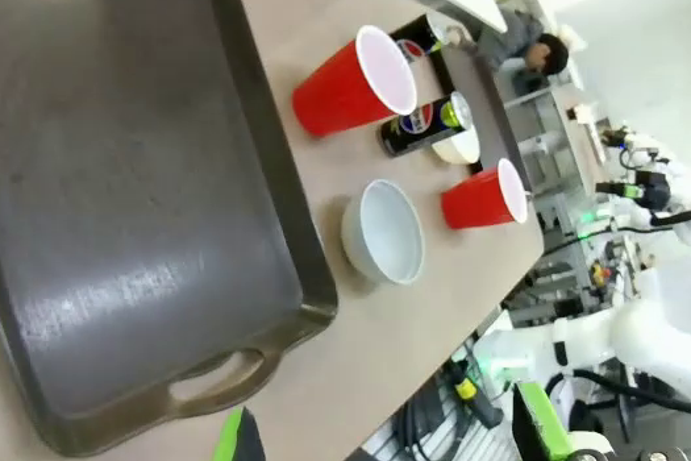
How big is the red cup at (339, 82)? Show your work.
Real size ≈ 12.5 cm
Endpoints: (292, 94), (407, 65)
Apparent size = √((407 − 292)² + (94 − 65)²) = 119 px
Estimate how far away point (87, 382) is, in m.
0.248
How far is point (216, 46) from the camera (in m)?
0.412
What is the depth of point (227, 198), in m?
0.383
